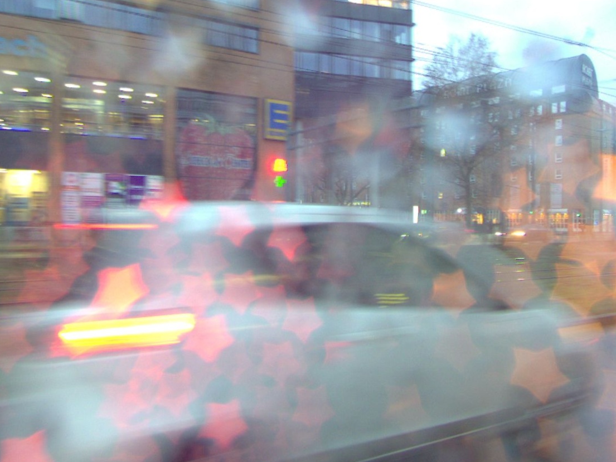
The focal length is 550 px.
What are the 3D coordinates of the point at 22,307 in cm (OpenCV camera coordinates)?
(-470, 121, 860)

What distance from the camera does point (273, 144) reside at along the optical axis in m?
43.0

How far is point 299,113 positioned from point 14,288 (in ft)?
129

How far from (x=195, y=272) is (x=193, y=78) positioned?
4197 mm

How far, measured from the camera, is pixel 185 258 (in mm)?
2313

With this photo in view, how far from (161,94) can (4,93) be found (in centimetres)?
1069

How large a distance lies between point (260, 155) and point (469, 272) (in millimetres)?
39833

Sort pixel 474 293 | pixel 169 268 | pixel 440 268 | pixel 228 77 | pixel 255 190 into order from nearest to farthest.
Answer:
pixel 169 268, pixel 440 268, pixel 474 293, pixel 228 77, pixel 255 190

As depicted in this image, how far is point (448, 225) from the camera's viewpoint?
302cm

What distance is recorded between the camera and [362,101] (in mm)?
49611

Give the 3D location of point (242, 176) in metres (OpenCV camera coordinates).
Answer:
(-5.10, -4.04, 41.59)

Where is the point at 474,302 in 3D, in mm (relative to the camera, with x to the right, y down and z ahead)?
(907, 376, 3175)

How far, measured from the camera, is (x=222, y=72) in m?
6.05

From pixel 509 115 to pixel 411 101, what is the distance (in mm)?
29978

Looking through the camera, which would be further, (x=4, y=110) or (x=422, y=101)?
(x=4, y=110)

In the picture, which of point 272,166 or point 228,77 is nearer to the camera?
point 228,77

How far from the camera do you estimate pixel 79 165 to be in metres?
34.7

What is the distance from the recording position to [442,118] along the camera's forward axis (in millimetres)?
60709

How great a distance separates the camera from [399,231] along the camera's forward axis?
2760 mm

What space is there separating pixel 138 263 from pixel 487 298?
1920 millimetres

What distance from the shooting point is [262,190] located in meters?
42.5

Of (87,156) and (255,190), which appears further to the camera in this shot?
(255,190)

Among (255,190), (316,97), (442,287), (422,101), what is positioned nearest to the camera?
(442,287)
